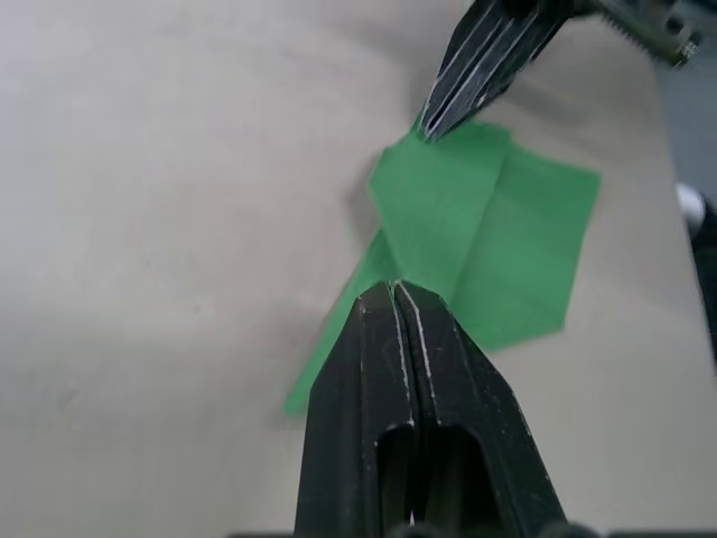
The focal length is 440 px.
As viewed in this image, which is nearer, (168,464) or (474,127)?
(168,464)

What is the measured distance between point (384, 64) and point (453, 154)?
0.058m

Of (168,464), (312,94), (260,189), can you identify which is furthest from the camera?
(312,94)

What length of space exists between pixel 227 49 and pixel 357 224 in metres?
0.101

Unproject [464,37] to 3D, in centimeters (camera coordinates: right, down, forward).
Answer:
(4.3, -9.4, 17.9)

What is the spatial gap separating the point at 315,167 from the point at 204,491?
11.0cm

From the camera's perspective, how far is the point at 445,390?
2.43 inches

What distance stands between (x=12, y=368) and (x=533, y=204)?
18.0cm

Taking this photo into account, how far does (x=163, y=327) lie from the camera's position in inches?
4.87

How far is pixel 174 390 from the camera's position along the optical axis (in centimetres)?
11.7

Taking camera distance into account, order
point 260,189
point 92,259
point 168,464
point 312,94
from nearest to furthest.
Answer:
point 168,464, point 92,259, point 260,189, point 312,94

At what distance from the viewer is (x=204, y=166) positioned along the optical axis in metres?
0.154

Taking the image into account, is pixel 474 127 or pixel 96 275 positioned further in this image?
pixel 474 127

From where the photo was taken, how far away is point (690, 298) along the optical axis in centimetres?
17.2

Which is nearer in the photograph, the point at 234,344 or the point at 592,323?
the point at 234,344

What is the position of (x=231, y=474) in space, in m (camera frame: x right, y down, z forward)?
(-0.032, 0.052, 0.110)

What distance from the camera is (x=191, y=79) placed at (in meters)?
0.174

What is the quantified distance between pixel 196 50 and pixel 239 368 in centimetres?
13.7

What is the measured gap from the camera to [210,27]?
0.191m

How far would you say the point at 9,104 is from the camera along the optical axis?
15.2 centimetres

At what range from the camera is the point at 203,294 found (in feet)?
0.430

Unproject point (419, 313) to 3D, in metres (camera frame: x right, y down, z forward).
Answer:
(0.010, 0.008, 0.076)
